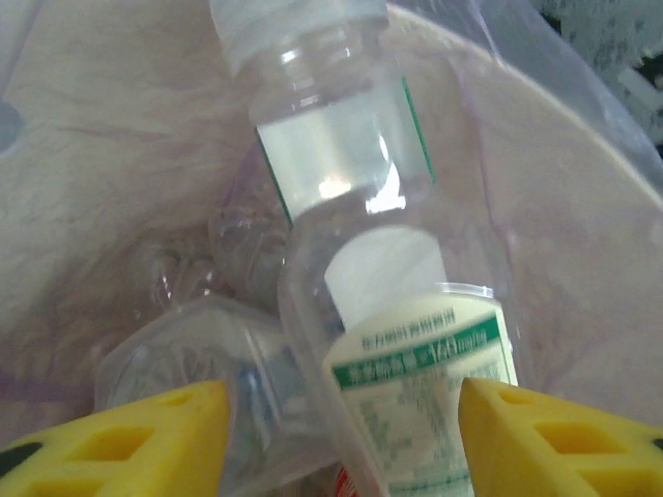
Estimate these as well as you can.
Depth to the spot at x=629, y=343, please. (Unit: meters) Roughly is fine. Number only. 0.13
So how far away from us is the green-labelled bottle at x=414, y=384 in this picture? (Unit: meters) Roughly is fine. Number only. 0.09
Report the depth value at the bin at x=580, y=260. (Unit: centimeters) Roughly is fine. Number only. 13
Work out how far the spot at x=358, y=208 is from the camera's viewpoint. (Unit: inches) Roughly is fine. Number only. 4
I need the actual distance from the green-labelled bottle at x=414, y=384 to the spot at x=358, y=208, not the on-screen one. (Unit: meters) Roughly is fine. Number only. 0.04
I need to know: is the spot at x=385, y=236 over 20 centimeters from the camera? no
